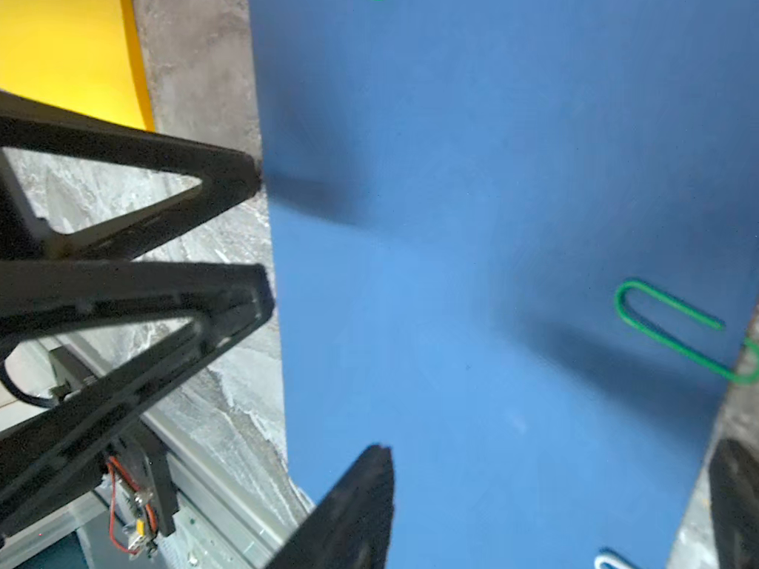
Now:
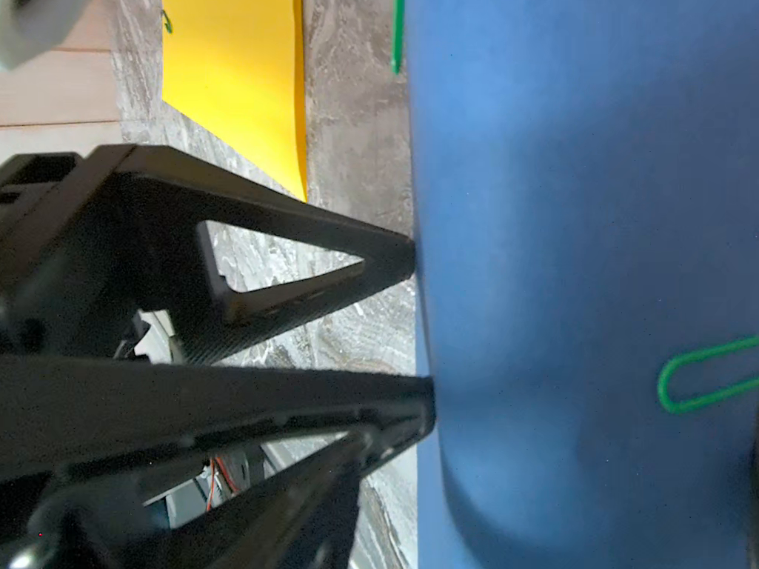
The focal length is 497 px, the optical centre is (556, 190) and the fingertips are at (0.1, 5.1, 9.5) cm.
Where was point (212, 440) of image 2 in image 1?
[0, 335]
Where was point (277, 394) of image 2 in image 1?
[74, 282]
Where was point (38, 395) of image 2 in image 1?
out of view
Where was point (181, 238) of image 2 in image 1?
out of view
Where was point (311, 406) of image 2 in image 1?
[118, 292]
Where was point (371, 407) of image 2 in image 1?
[193, 292]
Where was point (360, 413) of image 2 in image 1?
[182, 299]
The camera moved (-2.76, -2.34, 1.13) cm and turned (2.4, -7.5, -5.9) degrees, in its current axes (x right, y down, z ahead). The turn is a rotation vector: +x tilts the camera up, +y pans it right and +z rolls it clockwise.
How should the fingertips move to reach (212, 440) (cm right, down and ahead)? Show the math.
In image 1: (0, 335)
Lens distortion: small
With the camera's turn undone = (0, 335) rotated by (-2.4, 7.5, 5.9) degrees = (113, 290)
Parallax in y = 290 - 440 = -150 px
Pixels from centre = 290 - 190 = 100 px
Depth = (focal length * move down - pixels from centre * move ahead) / parallax = (497 * (-2.34) - 100 * 1.13) / (-150) = (-1162.98 - 113) / (-150) = -1275.98 / (-150) = 8.5 cm
Right of the camera ~ -5.9 cm
Down from the camera ~ 4.0 cm
Offset = (right, down, depth) - fingertips = (-5.9, 4.0, 8.5) - (0.1, 5.1, 9.5) = (-6.0, -1.1, -1.0) cm
If I closed now, would that point be between the fingertips? no
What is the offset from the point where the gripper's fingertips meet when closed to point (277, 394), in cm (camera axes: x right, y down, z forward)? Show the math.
In image 1: (74, 282)
Lens distortion: small
With the camera's turn undone = (74, 282) rotated by (-2.4, 7.5, 5.9) degrees = (177, 251)
Parallax in y = 251 - 394 = -143 px
Pixels from centre = 251 - 190 = 61 px
Depth = (focal length * move down - pixels from centre * move ahead) / parallax = (497 * (-2.34) - 61 * 1.13) / (-143) = (-1162.98 - 68.93) / (-143) = -1231.91 / (-143) = 8.6 cm
Right of the camera ~ -4.8 cm
Down from the camera ~ 3.3 cm
Offset = (right, down, depth) - fingertips = (-4.8, 3.3, 8.6) - (0.1, 5.1, 9.5) = (-4.9, -1.8, -0.9) cm
If I closed now, would that point be between the fingertips? no
